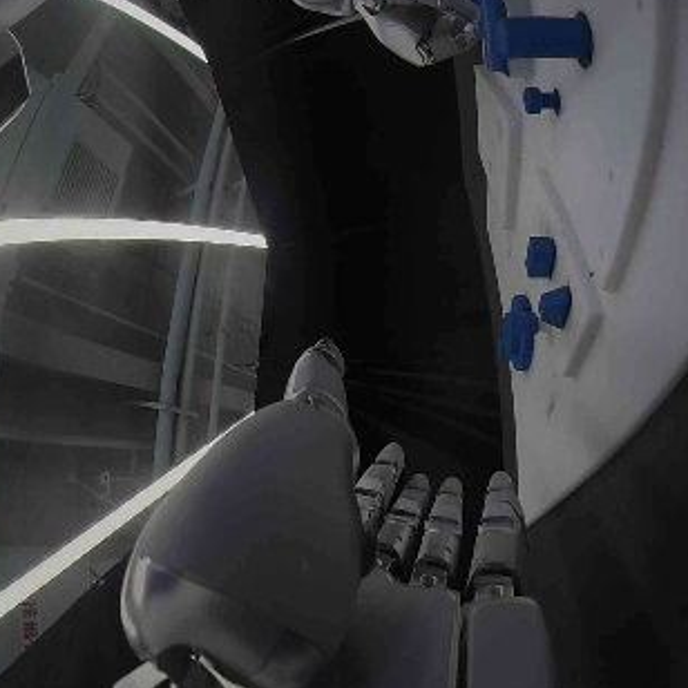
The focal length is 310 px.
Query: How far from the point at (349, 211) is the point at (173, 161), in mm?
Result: 1858 millimetres
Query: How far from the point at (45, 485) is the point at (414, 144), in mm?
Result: 2815 millimetres
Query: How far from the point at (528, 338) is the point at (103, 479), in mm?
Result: 2818 millimetres
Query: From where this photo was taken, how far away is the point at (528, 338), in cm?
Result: 22.3 centimetres
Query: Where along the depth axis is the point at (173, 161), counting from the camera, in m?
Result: 2.198 metres
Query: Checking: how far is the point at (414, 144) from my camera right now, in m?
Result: 1.083 metres
